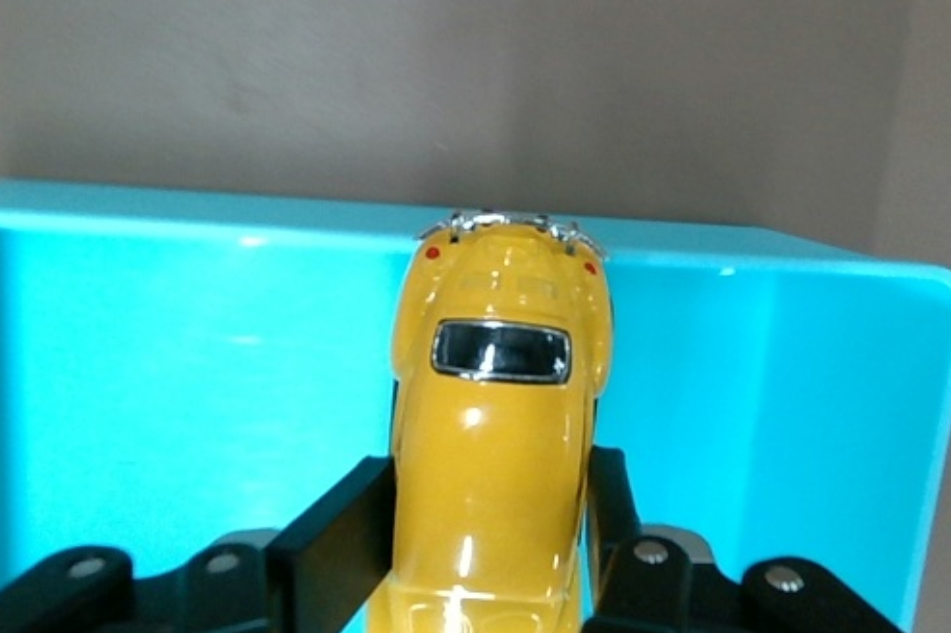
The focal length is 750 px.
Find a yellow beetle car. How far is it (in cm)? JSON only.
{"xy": [503, 324], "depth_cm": 14.2}
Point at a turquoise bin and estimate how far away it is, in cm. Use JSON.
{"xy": [153, 368], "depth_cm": 28.0}
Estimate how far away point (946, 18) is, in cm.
30.0
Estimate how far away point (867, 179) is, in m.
0.306
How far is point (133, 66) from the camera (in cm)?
26.2
